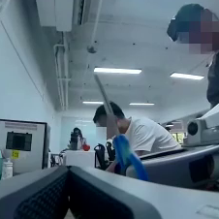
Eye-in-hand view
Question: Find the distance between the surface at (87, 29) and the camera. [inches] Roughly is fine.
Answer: 114 inches

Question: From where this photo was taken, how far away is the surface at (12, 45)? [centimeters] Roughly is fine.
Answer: 129 centimeters

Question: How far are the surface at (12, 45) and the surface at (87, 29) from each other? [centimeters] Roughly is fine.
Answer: 200 centimeters

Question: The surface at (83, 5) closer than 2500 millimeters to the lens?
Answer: yes

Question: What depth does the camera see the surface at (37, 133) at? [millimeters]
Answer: 1025 millimeters

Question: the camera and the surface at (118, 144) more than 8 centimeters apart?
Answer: yes

